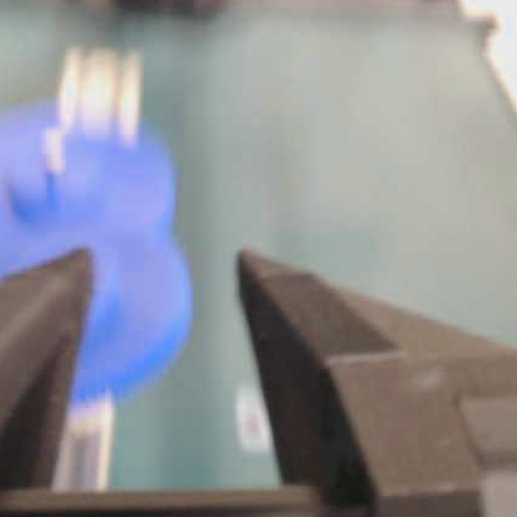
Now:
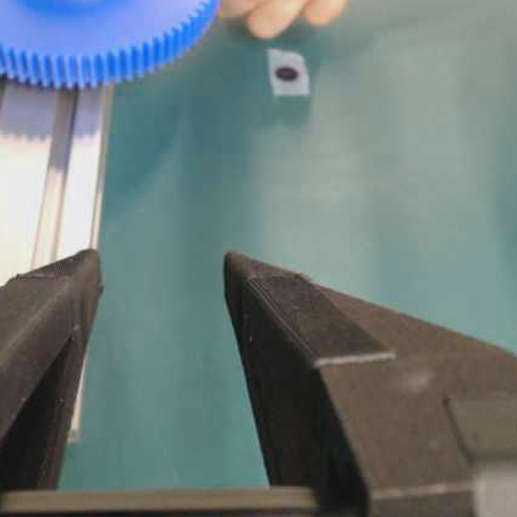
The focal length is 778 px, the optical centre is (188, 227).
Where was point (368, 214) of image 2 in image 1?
out of view
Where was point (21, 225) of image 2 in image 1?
out of view
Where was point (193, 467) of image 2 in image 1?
out of view
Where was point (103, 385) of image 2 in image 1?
out of view
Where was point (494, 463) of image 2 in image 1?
on the gripper
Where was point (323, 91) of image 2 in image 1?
hidden
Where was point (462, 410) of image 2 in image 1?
on the gripper
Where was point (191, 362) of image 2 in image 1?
out of view
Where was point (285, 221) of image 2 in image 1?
out of view
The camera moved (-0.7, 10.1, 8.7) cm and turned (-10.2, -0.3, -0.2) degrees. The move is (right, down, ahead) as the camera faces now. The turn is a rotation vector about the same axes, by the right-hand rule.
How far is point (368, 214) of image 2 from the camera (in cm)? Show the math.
Same point in image 1: out of view, so can't triangulate
Depth by eye ≈ 32.9 cm
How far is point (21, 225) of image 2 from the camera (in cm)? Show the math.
Same point in image 1: out of view, so can't triangulate
Depth by eye ≈ 30.7 cm
